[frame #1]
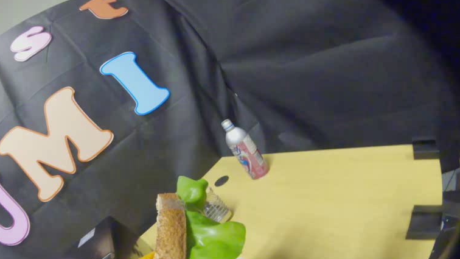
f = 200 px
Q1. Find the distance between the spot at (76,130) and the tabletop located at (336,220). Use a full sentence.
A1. The distance of the spot at (76,130) from the tabletop located at (336,220) is about 29.8 inches.

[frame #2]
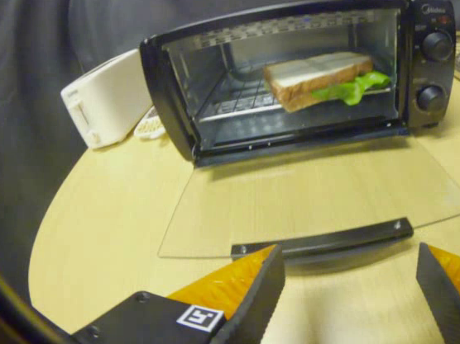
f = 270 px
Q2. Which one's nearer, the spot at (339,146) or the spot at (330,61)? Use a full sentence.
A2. The spot at (339,146) and the spot at (330,61) differ in depth, and the closer of them is the spot at (330,61).

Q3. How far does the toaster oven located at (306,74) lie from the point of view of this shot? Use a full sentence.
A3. The distance between the lens and the toaster oven located at (306,74) is 10.2 inches.

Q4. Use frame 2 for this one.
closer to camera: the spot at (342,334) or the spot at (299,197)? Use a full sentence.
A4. In the comparison between the spot at (342,334) and the spot at (299,197), the closer to the camera is the spot at (342,334).

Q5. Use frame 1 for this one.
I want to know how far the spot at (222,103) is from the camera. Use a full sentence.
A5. The spot at (222,103) appears at a camera distance of 36.7 inches.

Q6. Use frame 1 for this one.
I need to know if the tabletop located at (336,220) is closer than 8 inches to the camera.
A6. No

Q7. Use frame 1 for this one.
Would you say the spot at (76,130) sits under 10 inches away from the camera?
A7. No

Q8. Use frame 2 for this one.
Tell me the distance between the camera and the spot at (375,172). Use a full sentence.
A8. The camera is separated from the spot at (375,172) by 10.2 inches.

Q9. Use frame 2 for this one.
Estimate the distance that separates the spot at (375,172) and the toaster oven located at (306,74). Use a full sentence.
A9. Measured in 3D, the distance from the spot at (375,172) to the toaster oven located at (306,74) is 5.7 inches.

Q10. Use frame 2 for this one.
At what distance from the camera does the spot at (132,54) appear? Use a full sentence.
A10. The range from the camera to the spot at (132,54) is 20.5 inches.

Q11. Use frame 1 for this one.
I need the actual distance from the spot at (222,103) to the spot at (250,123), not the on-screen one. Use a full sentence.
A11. The real-world distance between the spot at (222,103) and the spot at (250,123) is approximately 7.5 inches.

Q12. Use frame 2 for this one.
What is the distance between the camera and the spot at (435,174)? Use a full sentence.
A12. The spot at (435,174) has a depth from the camera of 8.8 inches.

